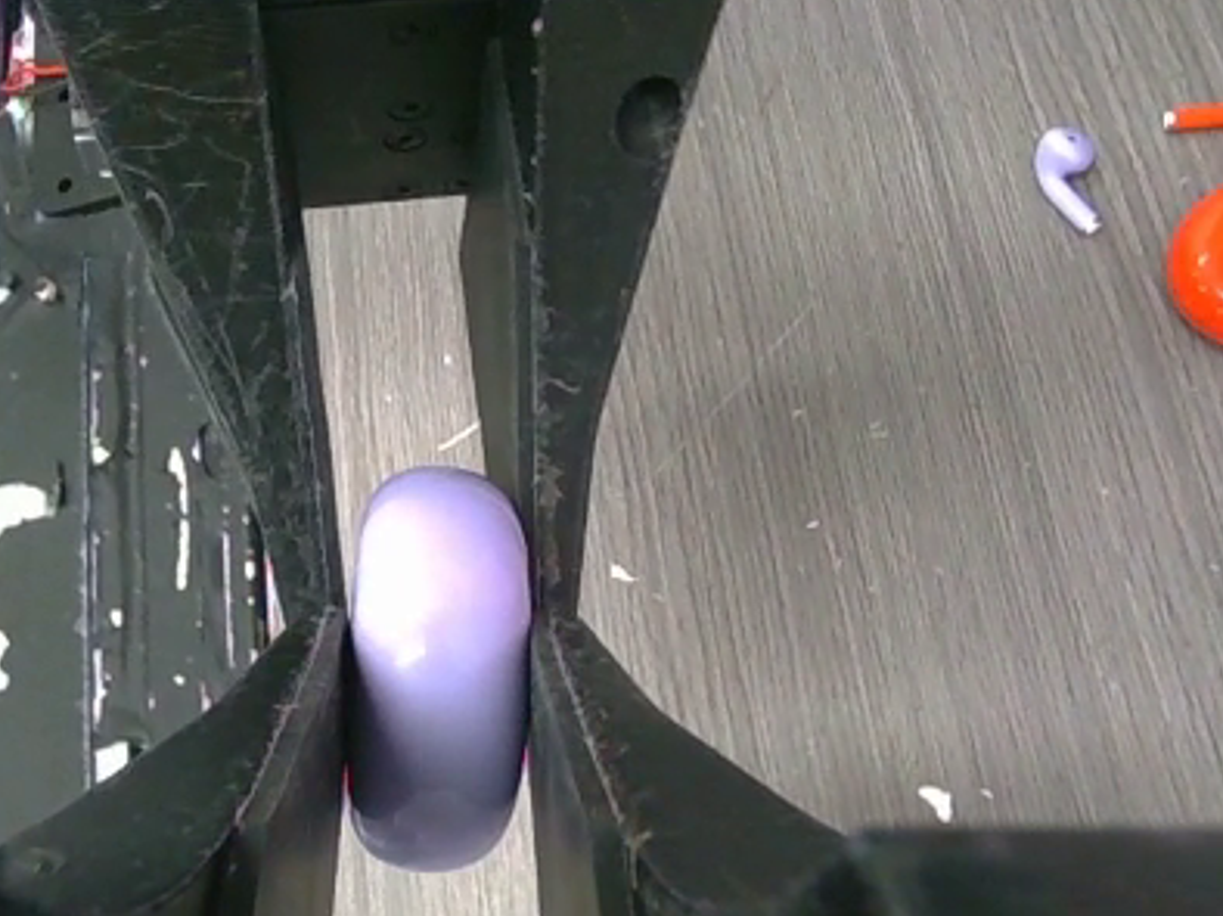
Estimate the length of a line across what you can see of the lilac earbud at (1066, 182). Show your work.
Real span ≈ 2.7 cm
Edges: (1062, 128), (1069, 221)
Apparent span = √((1069 − 1062)² + (221 − 128)²) = 93 px
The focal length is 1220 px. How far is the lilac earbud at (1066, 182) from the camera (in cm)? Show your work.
Depth = focal length × real span / apparent span = 1220 × 2.7 / 93 = 35.4 cm
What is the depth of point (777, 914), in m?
0.043
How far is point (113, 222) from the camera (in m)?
0.452
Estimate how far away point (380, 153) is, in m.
0.175
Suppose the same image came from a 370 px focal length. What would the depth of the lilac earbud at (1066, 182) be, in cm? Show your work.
Depth = focal length × real span / apparent span = 370 × 2.7 / 93 = 10.7 cm
